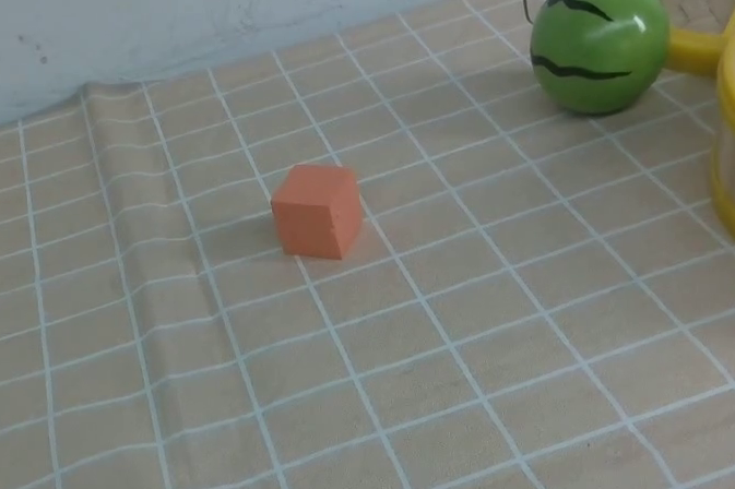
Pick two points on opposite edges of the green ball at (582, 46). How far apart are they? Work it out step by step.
Actual span ≈ 7.3 cm
Edges: (531, 46), (667, 46)
Span in the image = 667 − 531 = 136 px
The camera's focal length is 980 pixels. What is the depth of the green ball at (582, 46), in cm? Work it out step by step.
Distance = focal length × actual span ÷ span in the image = 980 × 7.3 ÷ 136 = 52.6 cm
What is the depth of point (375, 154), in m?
0.596
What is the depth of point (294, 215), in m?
0.519
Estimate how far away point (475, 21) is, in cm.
69.5
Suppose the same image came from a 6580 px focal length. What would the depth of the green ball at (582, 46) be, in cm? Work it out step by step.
Distance = focal length × actual span ÷ span in the image = 6580 × 7.3 ÷ 136 = 353.2 cm
